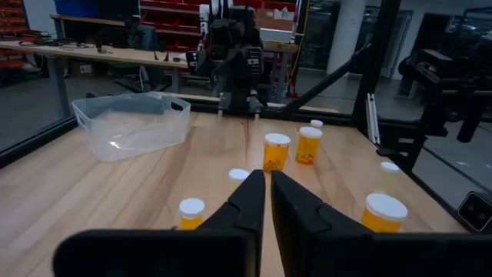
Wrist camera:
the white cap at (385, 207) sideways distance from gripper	Right 0.151 m.
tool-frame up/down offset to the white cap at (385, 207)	Down 0.117 m.
